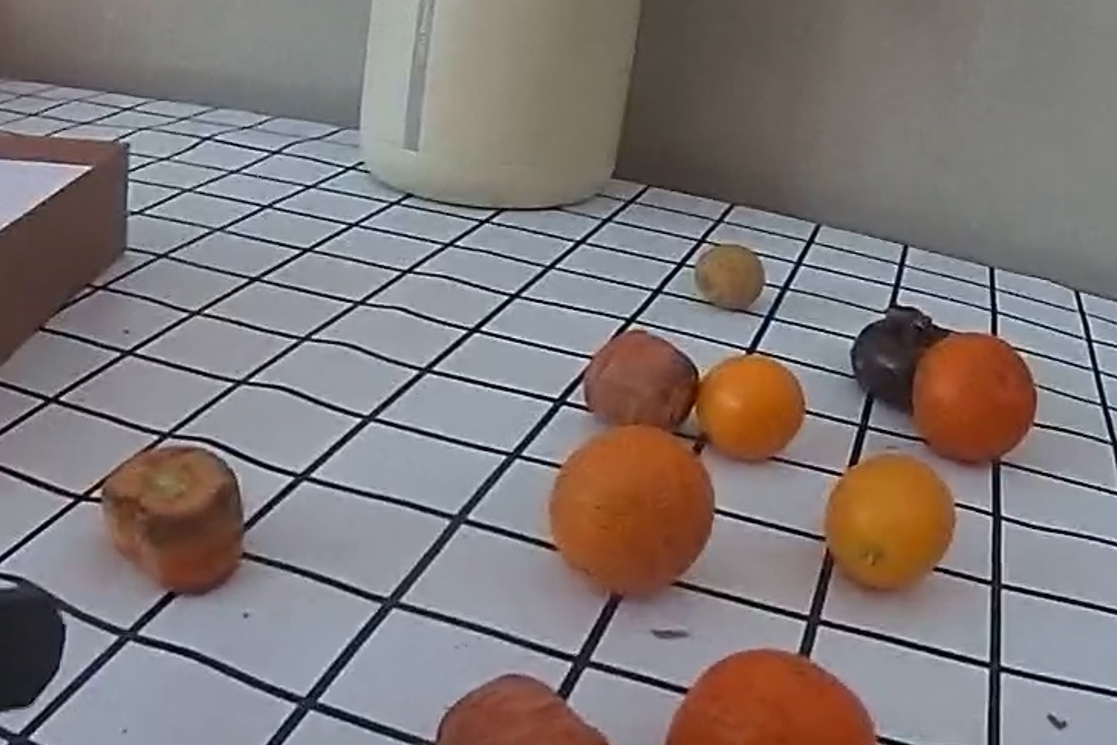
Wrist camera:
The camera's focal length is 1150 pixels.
If the small brown fruit located at (640, 383) and the small orange located at (886, 520) were packed into a tray keeping their left-to-right order from the photo, which end would the small orange located at (886, 520) go in, right or left?

right

A scan reads the image's pixels row by row starting from the bottom. Which does it reach first, the small orange located at (886, 520) or the dark fruit located at (886, 355)?

the small orange

Tracing a straight line with your finger from the dark fruit located at (886, 355) toward the small brown fruit located at (640, 383), do you move right or left?

left

